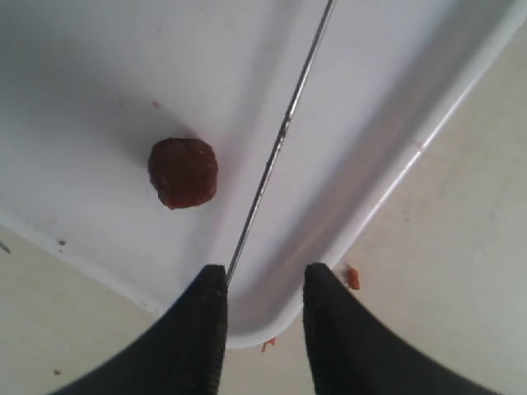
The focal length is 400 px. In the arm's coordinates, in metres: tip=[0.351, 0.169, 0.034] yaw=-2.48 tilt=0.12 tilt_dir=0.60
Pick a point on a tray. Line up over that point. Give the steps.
Tray: pixel (104, 78)
Where the gripper would land: (278, 227)
Error right in the image ≈ -0.068 m
Error up in the image ≈ 0.054 m
Image right, in the arm's axes = (cos(yaw), sin(yaw)) = (cos(-2.48), sin(-2.48)) = (-0.789, -0.614)
Image up, in the arm's axes = (-sin(yaw), cos(yaw)) = (0.614, -0.789)
Move = error right × image right + error up × image up = -0.068 × (-0.789, -0.614) + 0.054 × (0.614, -0.789) = (0.087, -0.001) m
Goal = tip + move = (0.351, 0.169) + (0.087, -0.001) = (0.438, 0.168) m
Distance to move = √(0.087² + (-0.001)²) = 0.087 m
Already lined up (within 0.02 m)? 0.087 ≥ 0.02, so no
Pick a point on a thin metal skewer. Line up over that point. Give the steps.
Thin metal skewer: pixel (323, 25)
Where the gripper would land: (278, 227)
Error right in the image ≈ 0.012 m
Error up in the image ≈ 0.076 m
Image right, in the arm's axes = (cos(yaw), sin(yaw)) = (cos(-2.48), sin(-2.48)) = (-0.789, -0.614)
Image up, in the arm's axes = (-sin(yaw), cos(yaw)) = (0.614, -0.789)
Move = error right × image right + error up × image up = 0.012 × (-0.789, -0.614) + 0.076 × (0.614, -0.789) = (0.037, -0.067) m
Goal = tip + move = (0.351, 0.169) + (0.037, -0.067) = (0.388, 0.102) m
Distance to move = √(0.037² + (-0.067)²) = 0.077 m
Already lined up (within 0.02 m)? 0.077 ≥ 0.02, so no
